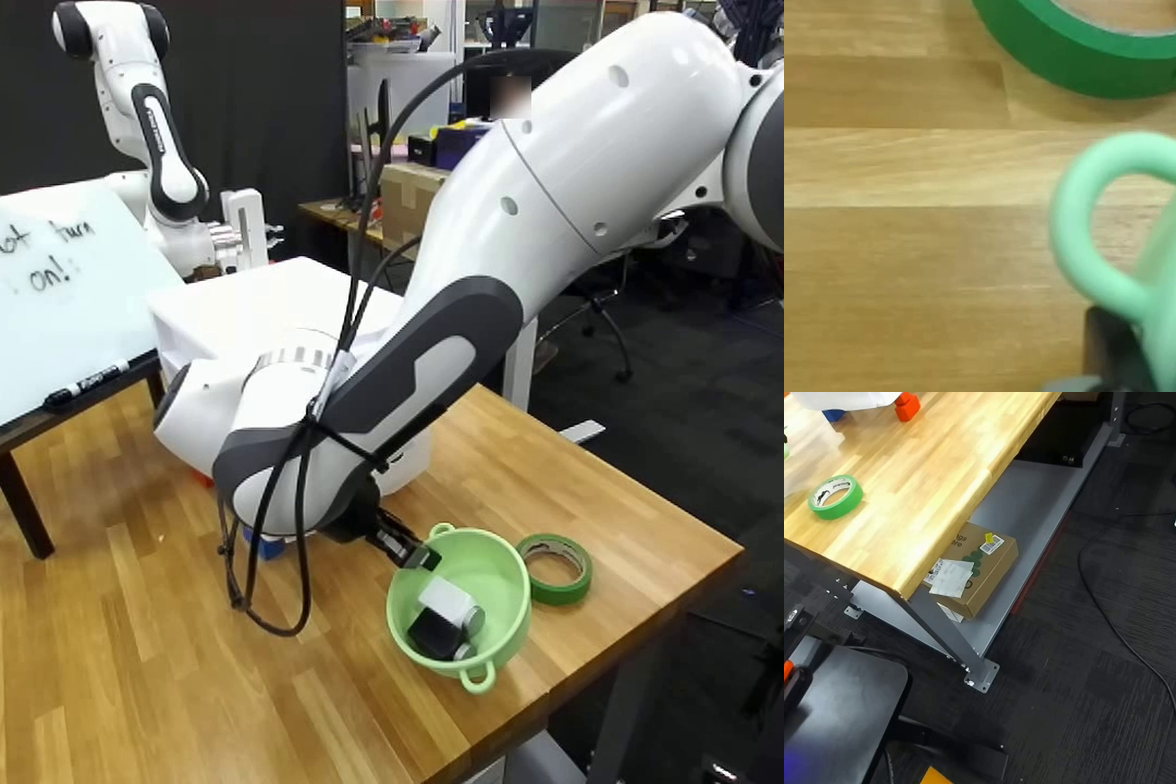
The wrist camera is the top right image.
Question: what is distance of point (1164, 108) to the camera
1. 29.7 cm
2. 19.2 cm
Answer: 1. 29.7 cm

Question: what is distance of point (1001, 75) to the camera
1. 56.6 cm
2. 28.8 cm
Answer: 2. 28.8 cm

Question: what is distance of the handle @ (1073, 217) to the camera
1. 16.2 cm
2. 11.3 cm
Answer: 1. 16.2 cm

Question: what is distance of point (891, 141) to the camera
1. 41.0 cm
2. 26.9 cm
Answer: 2. 26.9 cm

